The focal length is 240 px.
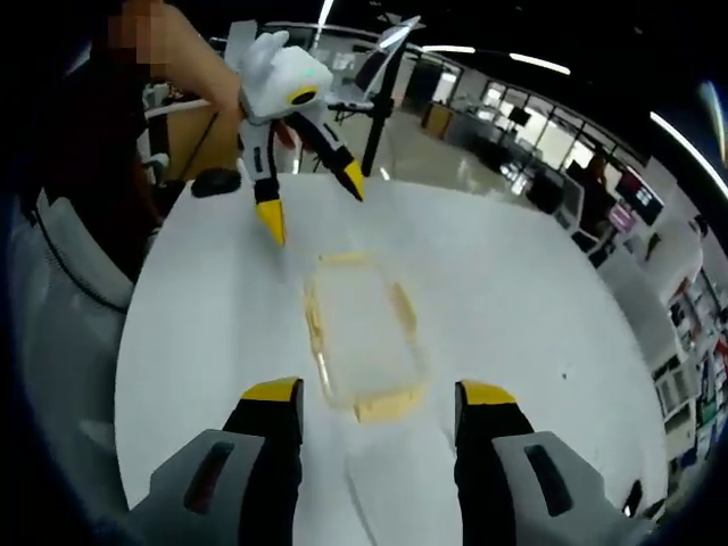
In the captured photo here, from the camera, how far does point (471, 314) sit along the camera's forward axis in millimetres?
304

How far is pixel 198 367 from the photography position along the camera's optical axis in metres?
0.172

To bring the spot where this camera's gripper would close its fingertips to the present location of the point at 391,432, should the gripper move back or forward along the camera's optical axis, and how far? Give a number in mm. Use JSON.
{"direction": "forward", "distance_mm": 57}

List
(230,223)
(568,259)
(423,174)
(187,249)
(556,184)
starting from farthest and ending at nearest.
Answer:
(556,184) → (423,174) → (568,259) → (230,223) → (187,249)

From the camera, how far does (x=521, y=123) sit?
10.631 feet

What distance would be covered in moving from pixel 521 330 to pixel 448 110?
4.859m

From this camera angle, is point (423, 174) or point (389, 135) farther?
point (389, 135)

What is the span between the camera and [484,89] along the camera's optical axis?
3769mm

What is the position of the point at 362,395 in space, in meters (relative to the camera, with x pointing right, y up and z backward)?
(-0.012, -0.109, -0.204)

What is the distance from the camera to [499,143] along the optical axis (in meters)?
3.896

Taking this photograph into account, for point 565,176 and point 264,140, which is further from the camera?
point 565,176

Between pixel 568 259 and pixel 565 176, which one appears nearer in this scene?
pixel 568 259

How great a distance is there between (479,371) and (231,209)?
41.8 cm

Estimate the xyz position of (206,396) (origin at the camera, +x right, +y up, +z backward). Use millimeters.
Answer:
(-151, -107, -158)

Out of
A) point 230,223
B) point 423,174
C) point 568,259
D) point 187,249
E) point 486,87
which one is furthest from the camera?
point 486,87

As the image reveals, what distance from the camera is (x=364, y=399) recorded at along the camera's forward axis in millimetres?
201

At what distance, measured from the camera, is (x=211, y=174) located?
1.111 feet

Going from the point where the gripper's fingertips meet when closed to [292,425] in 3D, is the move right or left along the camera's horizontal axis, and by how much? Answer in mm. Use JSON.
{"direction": "left", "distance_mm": 41}

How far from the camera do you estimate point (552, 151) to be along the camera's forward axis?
3661mm

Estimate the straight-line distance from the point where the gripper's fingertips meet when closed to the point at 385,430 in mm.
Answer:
101

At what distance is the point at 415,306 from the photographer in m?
0.289

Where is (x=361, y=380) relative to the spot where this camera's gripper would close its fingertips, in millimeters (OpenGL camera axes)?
(-24, -42, -85)

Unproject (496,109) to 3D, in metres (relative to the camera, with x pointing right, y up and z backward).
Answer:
(2.575, 3.548, -3.729)

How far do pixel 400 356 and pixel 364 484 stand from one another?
13.5 cm

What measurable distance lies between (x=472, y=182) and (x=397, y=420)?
3424mm

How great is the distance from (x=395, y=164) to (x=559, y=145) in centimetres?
413.1

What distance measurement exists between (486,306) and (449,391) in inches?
5.83
